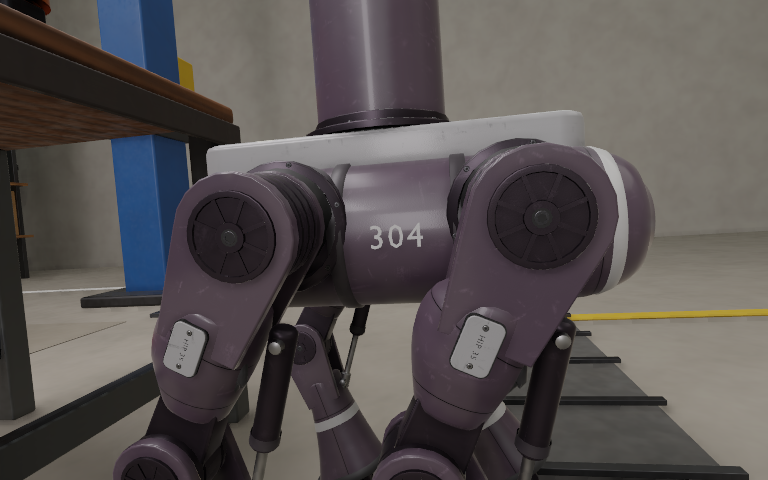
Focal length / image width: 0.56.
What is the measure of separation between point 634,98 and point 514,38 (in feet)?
5.636

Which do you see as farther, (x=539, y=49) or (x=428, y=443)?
(x=539, y=49)

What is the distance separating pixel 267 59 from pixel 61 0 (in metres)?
3.566

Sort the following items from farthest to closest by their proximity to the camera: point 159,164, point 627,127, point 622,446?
point 627,127 > point 159,164 > point 622,446

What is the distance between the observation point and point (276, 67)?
6350 mm

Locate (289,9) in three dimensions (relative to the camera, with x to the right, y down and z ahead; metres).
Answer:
(-1.351, -3.296, 6.264)

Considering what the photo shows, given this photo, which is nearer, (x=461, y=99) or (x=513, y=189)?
(x=513, y=189)

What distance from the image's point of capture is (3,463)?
569 mm

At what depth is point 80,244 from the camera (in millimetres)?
7074

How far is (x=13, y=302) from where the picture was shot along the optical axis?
125.2 cm

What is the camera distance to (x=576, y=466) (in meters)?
0.798

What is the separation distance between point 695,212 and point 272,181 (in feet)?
21.705

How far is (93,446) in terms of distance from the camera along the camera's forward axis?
1055 millimetres

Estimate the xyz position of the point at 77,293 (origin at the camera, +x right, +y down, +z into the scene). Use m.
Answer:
(-2.771, 0.484, 3.961)

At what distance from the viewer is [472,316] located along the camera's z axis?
1.009 ft

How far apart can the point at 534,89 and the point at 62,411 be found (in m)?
6.121

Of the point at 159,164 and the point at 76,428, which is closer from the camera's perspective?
the point at 76,428

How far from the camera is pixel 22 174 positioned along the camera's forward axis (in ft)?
23.520

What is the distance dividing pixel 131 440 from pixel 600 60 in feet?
20.826

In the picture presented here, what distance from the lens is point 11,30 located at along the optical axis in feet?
1.906

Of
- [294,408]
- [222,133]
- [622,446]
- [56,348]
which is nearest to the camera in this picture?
[622,446]

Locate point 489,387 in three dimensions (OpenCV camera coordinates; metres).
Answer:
(0.077, 0.108, 0.319)

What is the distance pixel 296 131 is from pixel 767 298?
18.393 feet
